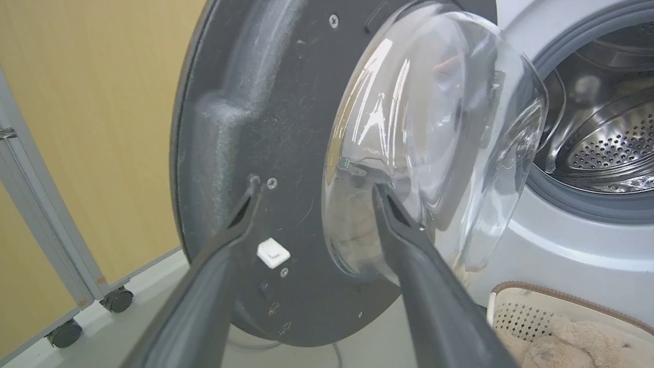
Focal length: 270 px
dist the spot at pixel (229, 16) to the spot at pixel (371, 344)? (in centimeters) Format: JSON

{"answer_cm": 67.7}

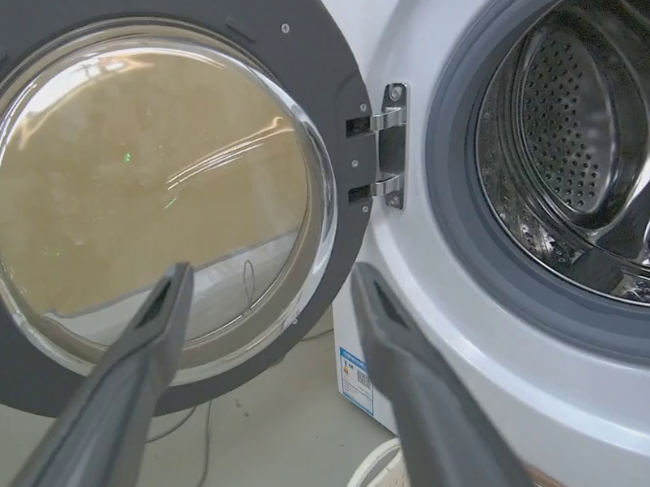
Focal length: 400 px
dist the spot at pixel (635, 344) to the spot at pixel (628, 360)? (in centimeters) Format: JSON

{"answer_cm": 1.9}

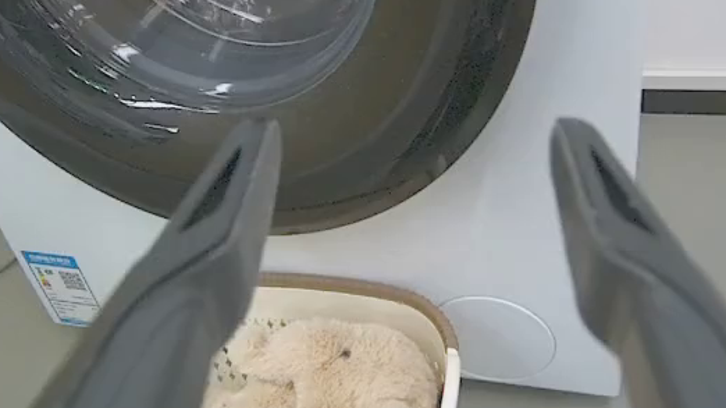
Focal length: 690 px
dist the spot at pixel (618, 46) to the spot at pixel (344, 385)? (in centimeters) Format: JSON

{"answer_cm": 32.2}

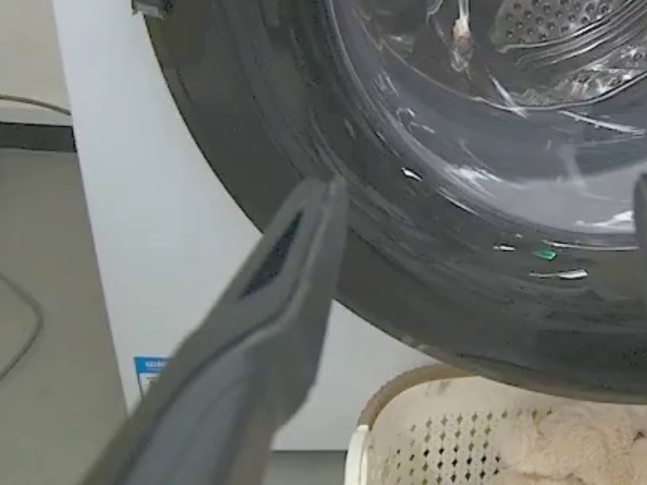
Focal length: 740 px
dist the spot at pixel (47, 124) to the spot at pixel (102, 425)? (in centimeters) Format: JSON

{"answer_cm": 55.7}

